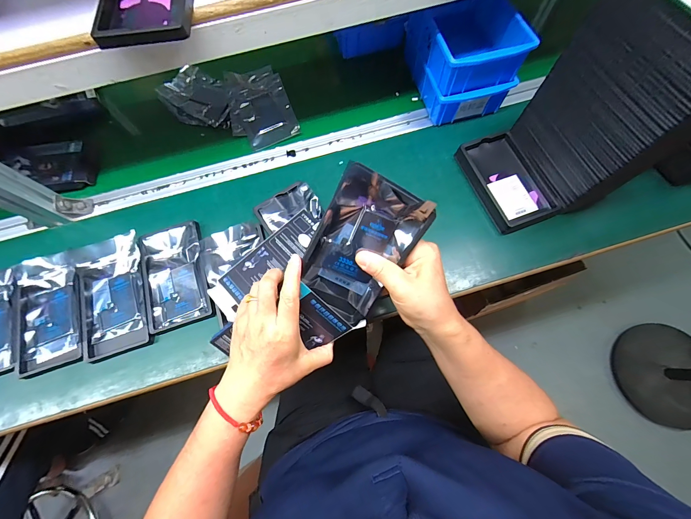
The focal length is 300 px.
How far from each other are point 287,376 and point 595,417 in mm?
1266

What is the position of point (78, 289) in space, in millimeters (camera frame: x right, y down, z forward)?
(-402, 44, 449)

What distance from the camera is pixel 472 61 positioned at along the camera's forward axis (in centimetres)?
40.6

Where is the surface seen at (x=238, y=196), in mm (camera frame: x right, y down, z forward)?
(-180, -105, 499)

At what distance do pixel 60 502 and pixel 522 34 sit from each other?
1.681 metres

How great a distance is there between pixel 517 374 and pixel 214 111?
25.29 inches

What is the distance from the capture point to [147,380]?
41.7cm

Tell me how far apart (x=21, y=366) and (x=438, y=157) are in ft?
2.311

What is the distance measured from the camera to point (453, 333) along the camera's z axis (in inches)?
11.82

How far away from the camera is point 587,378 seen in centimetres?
103.7

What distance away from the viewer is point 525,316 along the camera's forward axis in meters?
1.113

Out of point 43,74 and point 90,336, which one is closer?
point 43,74

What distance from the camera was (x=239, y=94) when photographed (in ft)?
1.855

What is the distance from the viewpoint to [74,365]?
1.418ft

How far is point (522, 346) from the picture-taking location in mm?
1111

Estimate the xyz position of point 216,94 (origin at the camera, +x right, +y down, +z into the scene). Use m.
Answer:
(-0.245, -0.315, 0.569)

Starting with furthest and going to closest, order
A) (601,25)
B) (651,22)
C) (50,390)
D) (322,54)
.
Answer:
(322,54), (50,390), (601,25), (651,22)

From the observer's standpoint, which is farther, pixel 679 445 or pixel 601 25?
pixel 679 445

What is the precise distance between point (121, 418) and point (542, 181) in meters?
1.409

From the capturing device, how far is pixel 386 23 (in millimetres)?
540

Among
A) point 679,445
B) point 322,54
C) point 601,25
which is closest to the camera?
point 601,25

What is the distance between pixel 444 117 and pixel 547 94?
0.149 metres

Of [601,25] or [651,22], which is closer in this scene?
[651,22]
